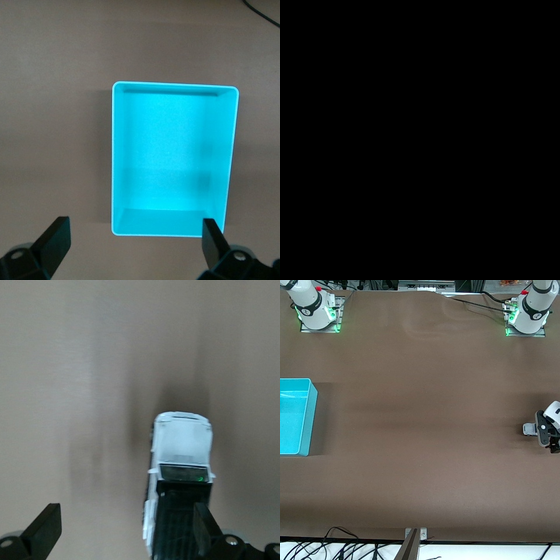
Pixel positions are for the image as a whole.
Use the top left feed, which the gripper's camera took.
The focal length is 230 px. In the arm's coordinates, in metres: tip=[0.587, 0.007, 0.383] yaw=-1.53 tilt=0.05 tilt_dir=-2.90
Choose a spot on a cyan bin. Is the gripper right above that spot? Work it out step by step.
Cyan bin: pixel (115, 163)
Going straight down, the gripper lands at: (145, 143)
Gap right in the image ≈ -0.055 m
Gap up in the image ≈ -0.024 m
Image right, in the arm's axes = (cos(yaw), sin(yaw)) = (cos(-1.53), sin(-1.53)) = (0.041, -0.999)
Image up, in the arm's axes = (-sin(yaw), cos(yaw)) = (0.999, 0.041)
Move = gap right × image right + gap up × image up = -0.055 × (0.041, -0.999) + (-0.024) × (0.999, 0.041) = (-0.026, 0.054) m
Goal = tip + move = (0.587, 0.007) + (-0.026, 0.054) = (0.561, 0.061) m
Distance to move = √((-0.026)² + 0.054²) = 0.060 m
Lined up (within 0.02 m)? 0.060 ≥ 0.02, so no
